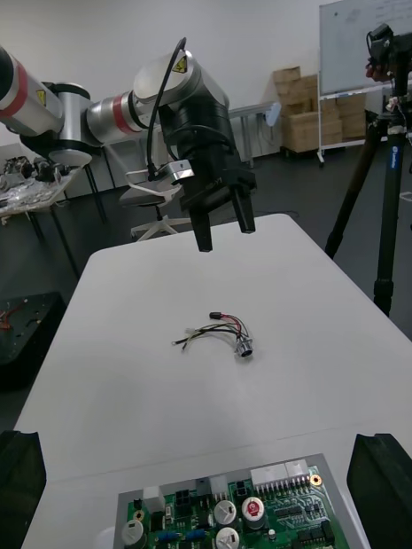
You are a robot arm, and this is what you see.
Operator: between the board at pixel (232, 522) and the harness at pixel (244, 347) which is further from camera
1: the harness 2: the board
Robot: 1: the harness
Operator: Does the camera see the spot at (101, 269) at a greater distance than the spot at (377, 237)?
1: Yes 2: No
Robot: 2: No
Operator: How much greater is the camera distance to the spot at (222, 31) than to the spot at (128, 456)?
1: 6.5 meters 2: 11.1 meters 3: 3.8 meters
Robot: 3: 3.8 meters
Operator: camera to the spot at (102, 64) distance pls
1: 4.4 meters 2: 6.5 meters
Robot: 1: 4.4 meters
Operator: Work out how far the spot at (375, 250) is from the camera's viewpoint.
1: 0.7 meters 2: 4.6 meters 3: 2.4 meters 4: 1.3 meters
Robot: 3: 2.4 meters
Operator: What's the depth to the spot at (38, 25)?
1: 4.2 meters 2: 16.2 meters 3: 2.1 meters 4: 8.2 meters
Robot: 1: 4.2 meters
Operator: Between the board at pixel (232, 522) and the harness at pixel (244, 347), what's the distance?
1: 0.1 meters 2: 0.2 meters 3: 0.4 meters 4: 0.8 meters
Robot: 3: 0.4 meters
